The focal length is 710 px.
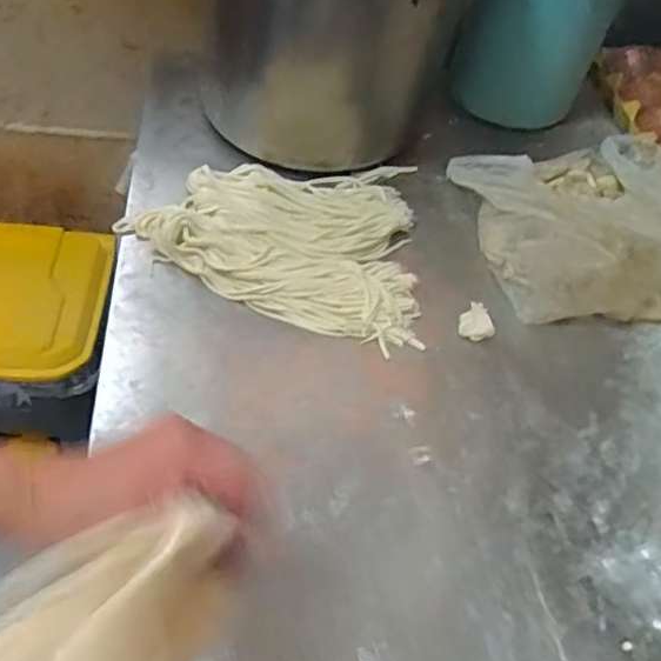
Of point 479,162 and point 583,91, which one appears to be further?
point 583,91

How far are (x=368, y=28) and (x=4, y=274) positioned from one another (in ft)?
2.201

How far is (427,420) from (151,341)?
22.1cm

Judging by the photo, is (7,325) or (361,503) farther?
(7,325)

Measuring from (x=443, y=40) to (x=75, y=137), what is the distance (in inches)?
22.50

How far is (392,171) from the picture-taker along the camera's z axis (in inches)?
27.70

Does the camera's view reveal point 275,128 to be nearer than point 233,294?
No

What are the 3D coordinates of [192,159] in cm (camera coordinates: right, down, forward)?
(-13.7, -16.9, 67.6)

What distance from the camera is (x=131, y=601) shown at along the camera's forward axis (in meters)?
0.363

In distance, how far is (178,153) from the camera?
0.675m

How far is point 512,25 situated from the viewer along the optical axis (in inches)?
26.16

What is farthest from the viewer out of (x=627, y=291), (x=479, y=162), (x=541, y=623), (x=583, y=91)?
(x=583, y=91)

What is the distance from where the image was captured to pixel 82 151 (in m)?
0.996

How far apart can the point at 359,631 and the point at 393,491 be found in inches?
3.85

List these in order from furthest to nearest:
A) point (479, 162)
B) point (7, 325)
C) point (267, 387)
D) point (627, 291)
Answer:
1. point (7, 325)
2. point (479, 162)
3. point (627, 291)
4. point (267, 387)

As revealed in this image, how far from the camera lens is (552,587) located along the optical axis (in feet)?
1.621

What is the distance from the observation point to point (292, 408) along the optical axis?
0.533m

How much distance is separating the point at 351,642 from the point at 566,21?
22.02 inches

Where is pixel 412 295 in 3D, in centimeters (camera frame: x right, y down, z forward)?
(6.7, -3.0, 60.6)

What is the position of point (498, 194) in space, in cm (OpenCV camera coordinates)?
(15.3, -12.8, 67.3)

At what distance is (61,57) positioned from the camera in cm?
90.9

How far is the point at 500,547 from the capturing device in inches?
19.86

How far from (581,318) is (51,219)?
0.832 metres
